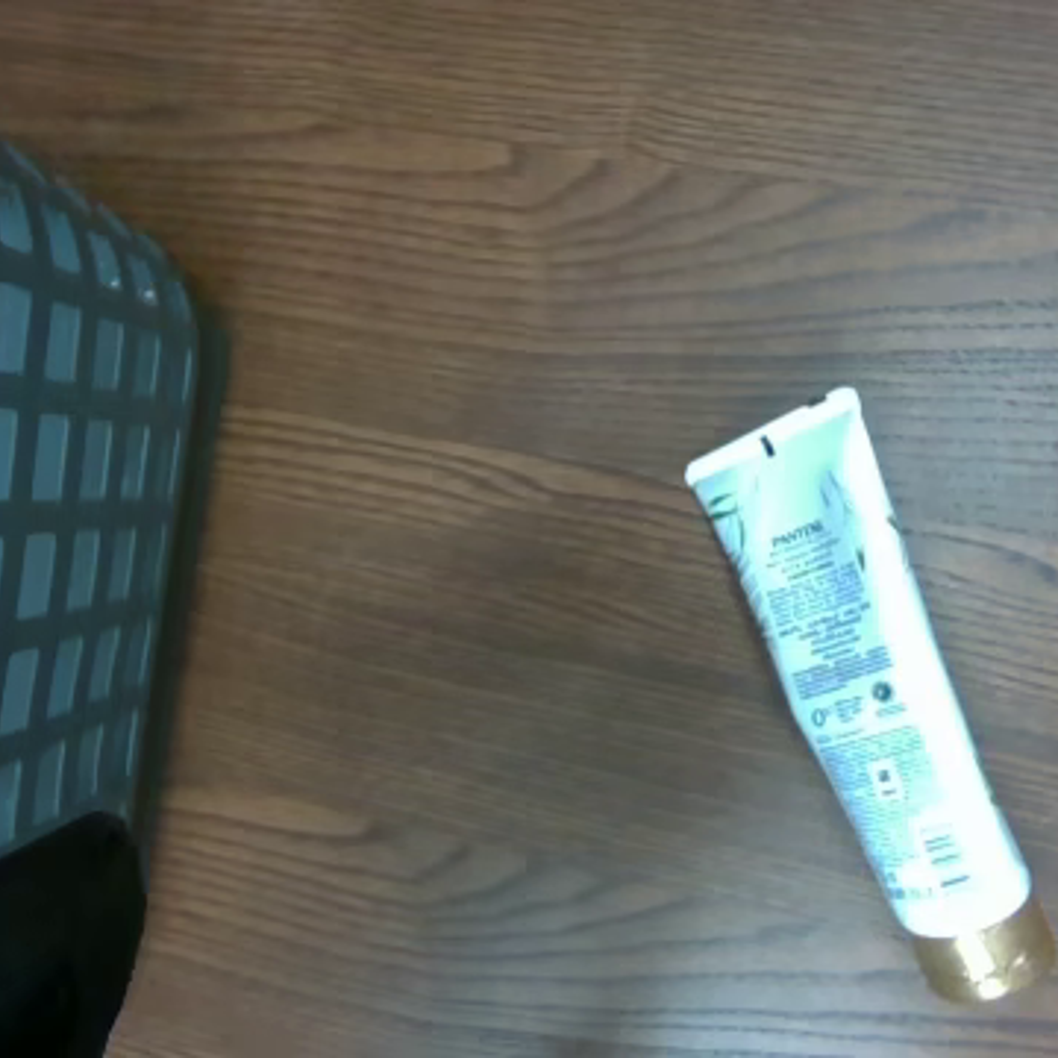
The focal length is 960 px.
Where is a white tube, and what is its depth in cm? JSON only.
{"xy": [792, 495], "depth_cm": 34.9}
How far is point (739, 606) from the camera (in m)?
0.378
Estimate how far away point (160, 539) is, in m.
0.360
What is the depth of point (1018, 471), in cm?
36.1
